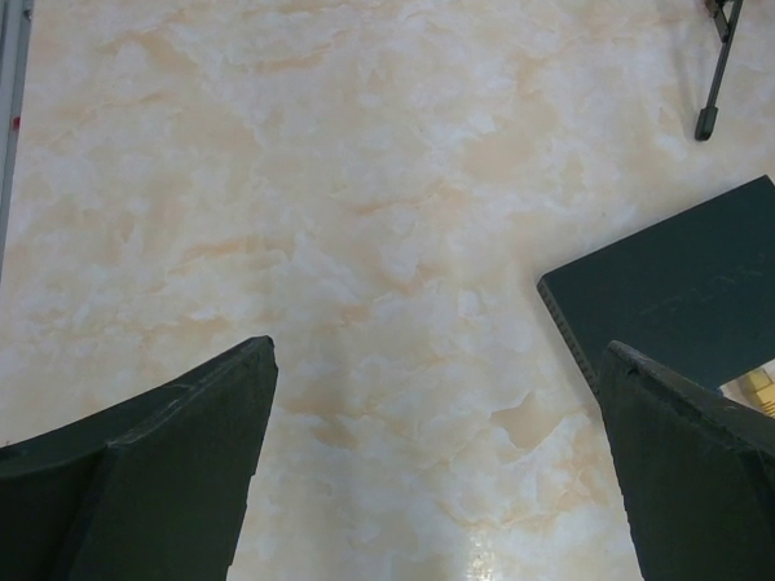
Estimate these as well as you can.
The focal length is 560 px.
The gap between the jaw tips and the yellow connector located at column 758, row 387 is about 0.253 m.
